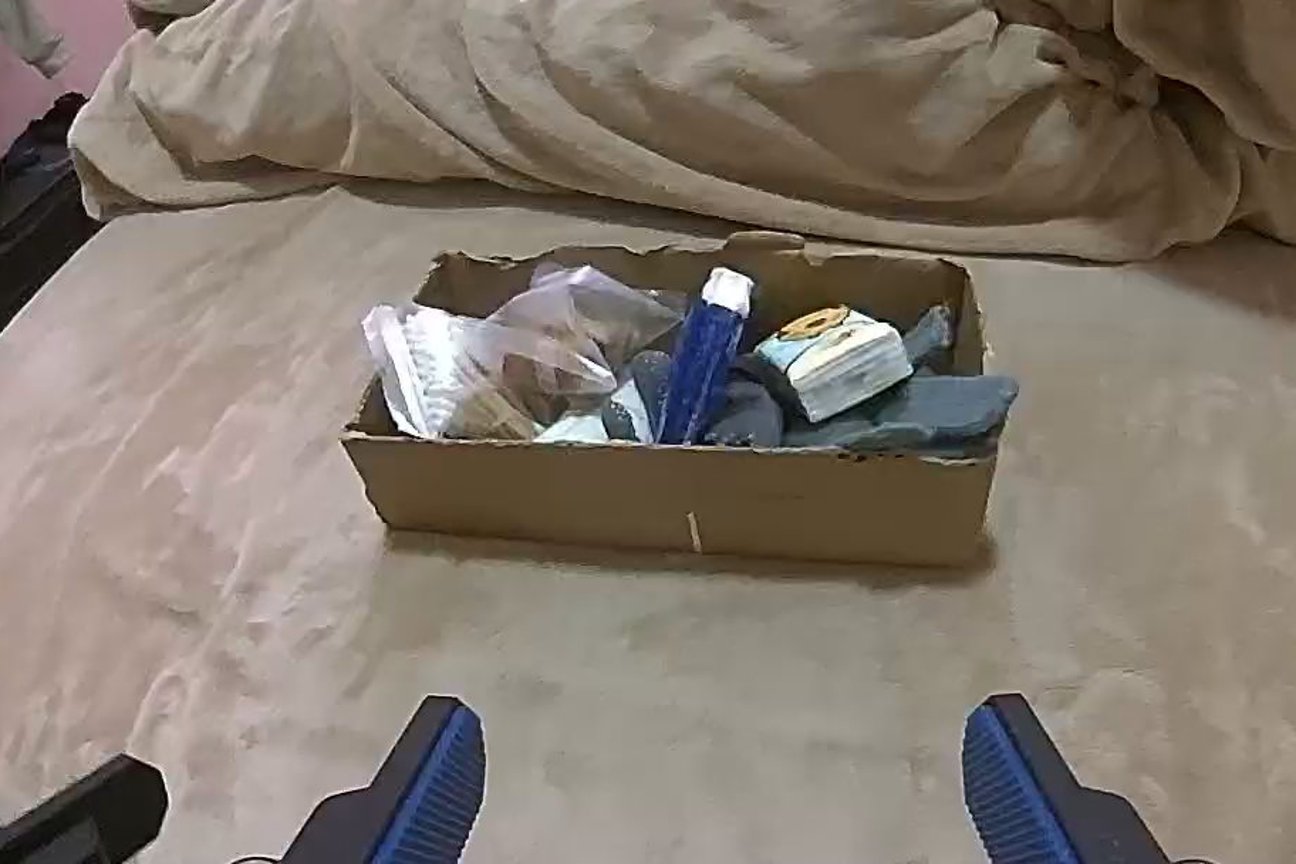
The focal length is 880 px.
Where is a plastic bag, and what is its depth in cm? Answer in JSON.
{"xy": [455, 375], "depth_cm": 34.1}
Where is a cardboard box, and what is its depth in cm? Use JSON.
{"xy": [763, 503], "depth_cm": 32.3}
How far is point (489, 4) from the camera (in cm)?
50.9
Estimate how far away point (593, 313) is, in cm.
36.2
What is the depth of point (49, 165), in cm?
121.4
